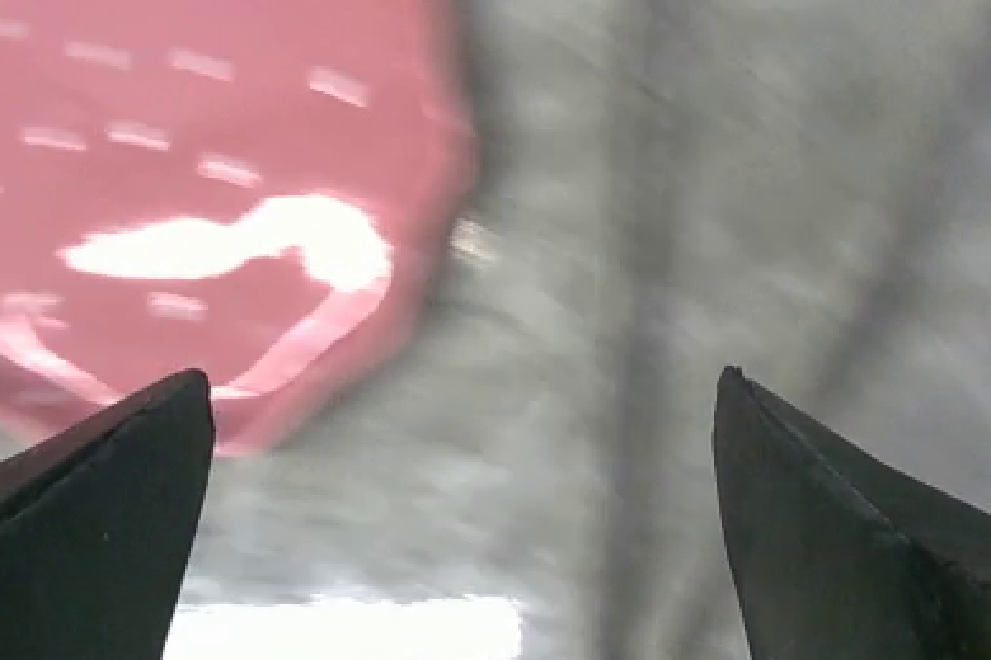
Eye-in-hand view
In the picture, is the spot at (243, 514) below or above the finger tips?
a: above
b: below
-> b
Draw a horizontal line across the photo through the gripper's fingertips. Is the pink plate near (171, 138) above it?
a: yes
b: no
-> a
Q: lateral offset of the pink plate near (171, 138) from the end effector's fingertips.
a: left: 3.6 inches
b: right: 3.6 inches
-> a
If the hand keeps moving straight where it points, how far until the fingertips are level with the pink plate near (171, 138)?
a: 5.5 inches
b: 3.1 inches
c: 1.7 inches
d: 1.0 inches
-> a
